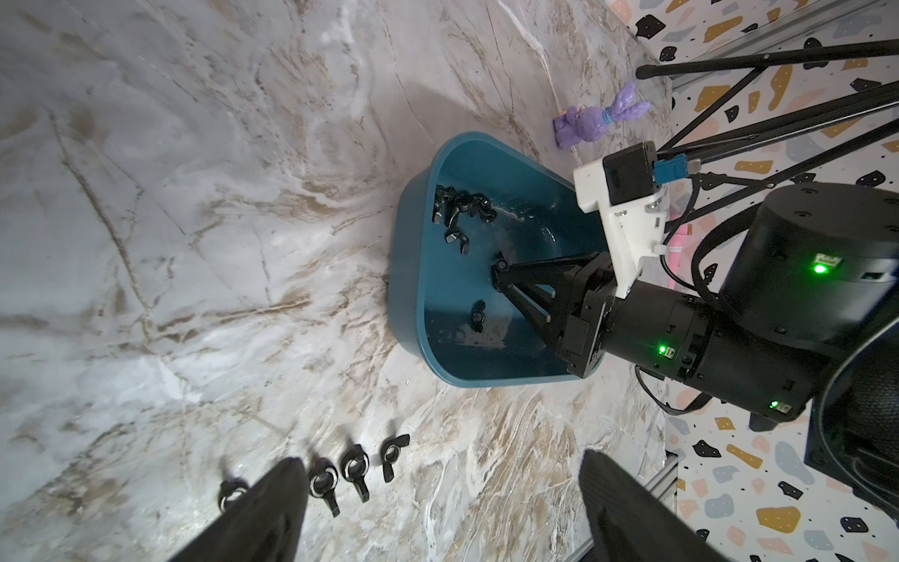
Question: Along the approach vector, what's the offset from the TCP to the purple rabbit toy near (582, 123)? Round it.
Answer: Approx. 32 cm.

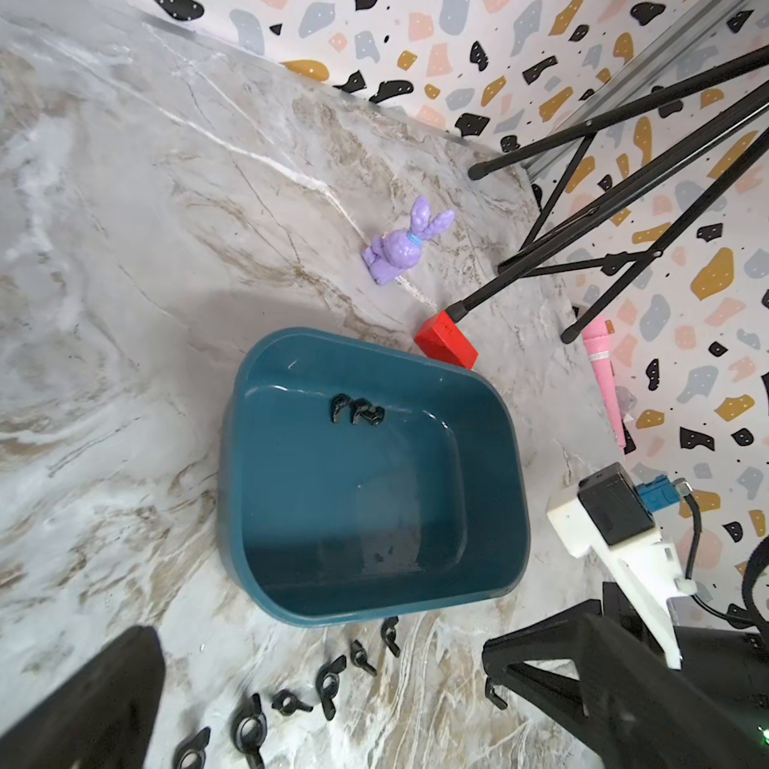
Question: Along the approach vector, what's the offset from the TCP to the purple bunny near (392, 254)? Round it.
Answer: Approx. 33 cm.

